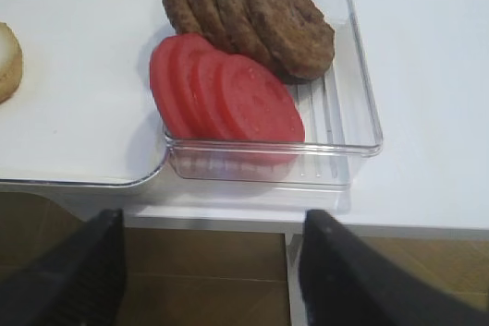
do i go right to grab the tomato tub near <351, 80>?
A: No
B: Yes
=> B
